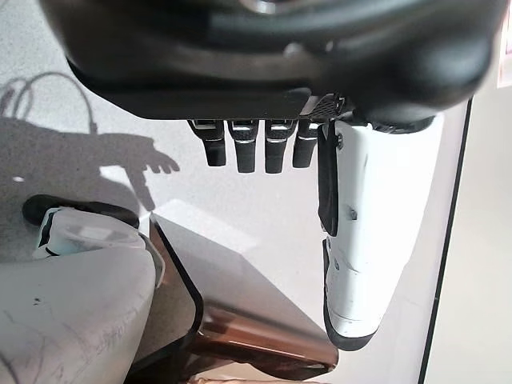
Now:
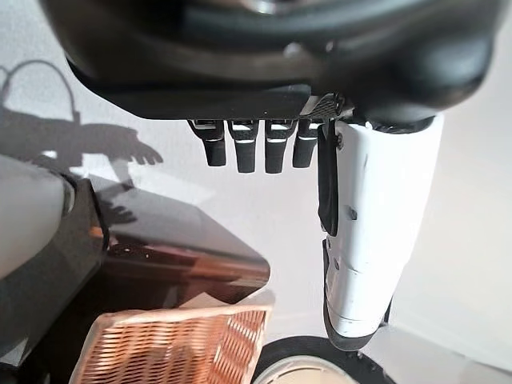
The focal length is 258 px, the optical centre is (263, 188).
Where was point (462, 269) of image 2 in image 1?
out of view
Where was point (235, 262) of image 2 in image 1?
[306, 340]
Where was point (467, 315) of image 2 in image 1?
out of view
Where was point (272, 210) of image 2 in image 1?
[311, 267]
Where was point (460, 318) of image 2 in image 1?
out of view
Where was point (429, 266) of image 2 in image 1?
[470, 350]
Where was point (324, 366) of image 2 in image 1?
out of view
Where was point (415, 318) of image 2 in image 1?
out of view
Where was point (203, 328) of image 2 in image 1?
out of view
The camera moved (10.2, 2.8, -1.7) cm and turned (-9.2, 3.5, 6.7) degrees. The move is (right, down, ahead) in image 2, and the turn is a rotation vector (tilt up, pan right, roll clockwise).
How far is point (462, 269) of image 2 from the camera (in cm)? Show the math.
In image 1: out of view, so can't triangulate
Depth ≈ 153.4 cm
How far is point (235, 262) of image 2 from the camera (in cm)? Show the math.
In image 1: (306, 340)
Lens distortion: small
Without the rotation = (306, 340) rotated by (9.2, -3.5, -6.7) degrees = (301, 283)
Shift in x = 301 − 235 = 66 px
Pixels from centre = 301 − 263 = 38 px
Depth = (focal length × move right − pixels from centre × move ahead) / shift = (258 × 10.2 − 38 × (-1.7)) / 66 = (2631.6 − (-64.6)) / 66 = 2696.2 / 66 = 40.9 cm
